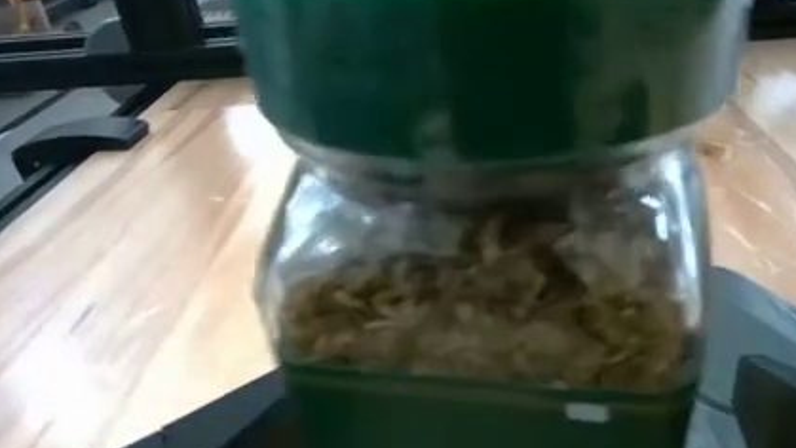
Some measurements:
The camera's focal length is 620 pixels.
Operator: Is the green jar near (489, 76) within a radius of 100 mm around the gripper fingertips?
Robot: Yep.
